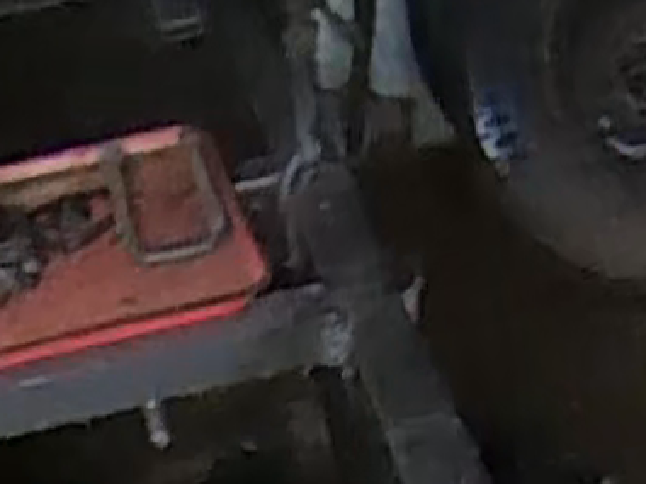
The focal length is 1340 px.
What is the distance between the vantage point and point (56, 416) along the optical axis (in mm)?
1099

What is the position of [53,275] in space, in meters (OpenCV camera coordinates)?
(-0.245, 0.031, 1.210)

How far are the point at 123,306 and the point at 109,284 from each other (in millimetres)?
36

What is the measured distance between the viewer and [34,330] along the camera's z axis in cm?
112.8

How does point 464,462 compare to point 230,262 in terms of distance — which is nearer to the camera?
point 464,462

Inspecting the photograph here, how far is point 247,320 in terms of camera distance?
44.28 inches

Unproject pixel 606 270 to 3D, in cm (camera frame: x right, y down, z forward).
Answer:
(42.8, 4.5, 206.1)

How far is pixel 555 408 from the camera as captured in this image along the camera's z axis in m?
1.657

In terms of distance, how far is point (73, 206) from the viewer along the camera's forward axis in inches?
53.09

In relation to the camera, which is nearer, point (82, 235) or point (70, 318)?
point (70, 318)

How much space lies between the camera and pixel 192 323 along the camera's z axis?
1.125m

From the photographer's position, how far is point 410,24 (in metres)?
2.343

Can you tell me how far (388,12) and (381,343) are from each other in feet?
4.316

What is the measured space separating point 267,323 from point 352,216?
22.0 centimetres

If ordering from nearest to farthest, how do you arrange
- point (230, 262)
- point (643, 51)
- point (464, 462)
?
point (464, 462)
point (230, 262)
point (643, 51)

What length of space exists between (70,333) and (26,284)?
0.274 ft

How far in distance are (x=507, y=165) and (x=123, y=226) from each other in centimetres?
80.7

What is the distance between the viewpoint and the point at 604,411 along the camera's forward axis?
1.701m

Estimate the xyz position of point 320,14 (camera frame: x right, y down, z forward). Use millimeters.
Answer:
(-3, -218, 1299)

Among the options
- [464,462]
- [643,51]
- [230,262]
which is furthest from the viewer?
[643,51]

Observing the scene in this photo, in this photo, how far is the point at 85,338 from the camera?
1.118 metres

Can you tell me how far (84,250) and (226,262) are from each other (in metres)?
0.150
